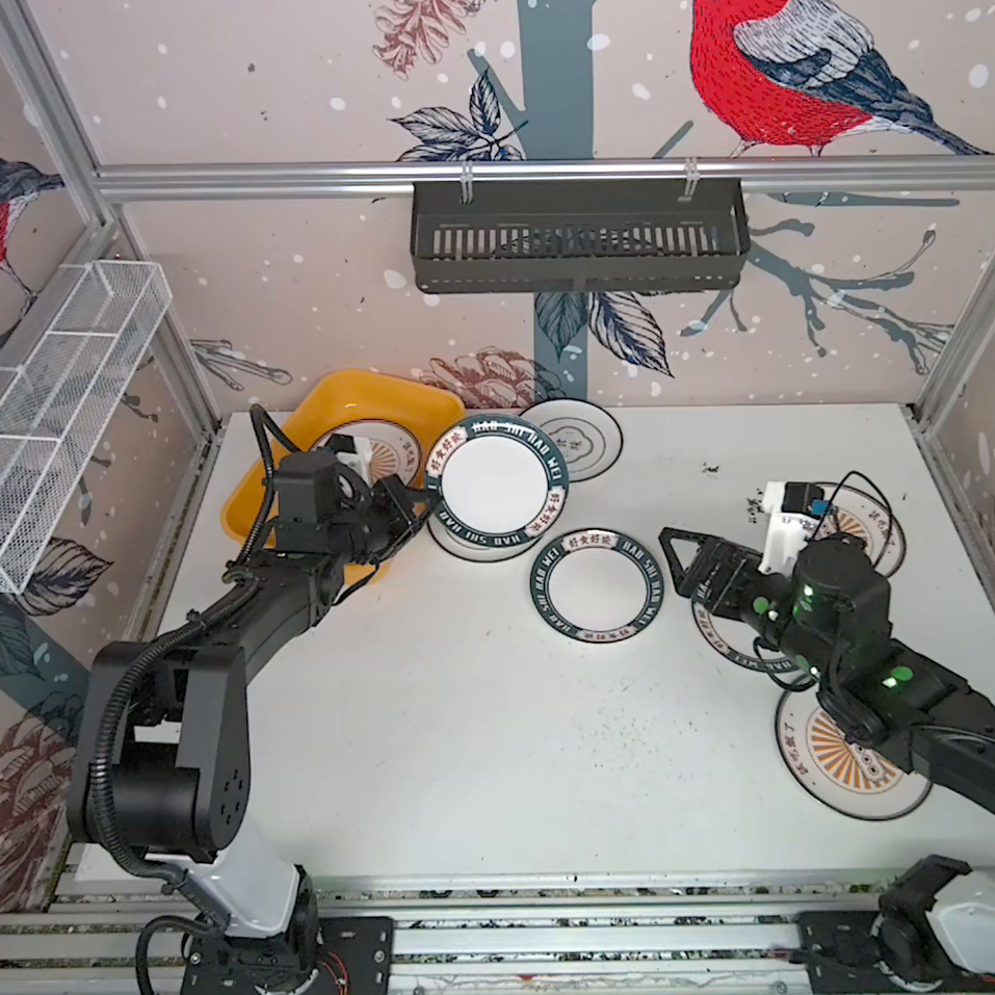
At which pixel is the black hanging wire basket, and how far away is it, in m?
(694, 235), 0.957 m
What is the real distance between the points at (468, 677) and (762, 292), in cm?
68.9
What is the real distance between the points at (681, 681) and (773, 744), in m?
0.127
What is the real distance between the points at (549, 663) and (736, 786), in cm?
26.0
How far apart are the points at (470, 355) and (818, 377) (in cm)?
56.4
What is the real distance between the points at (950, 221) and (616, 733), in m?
0.799
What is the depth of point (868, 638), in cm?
59.9
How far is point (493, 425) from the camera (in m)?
0.960
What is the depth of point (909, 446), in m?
1.192
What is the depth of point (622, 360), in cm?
120.7
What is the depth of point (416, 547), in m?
1.058
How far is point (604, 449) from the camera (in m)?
1.171
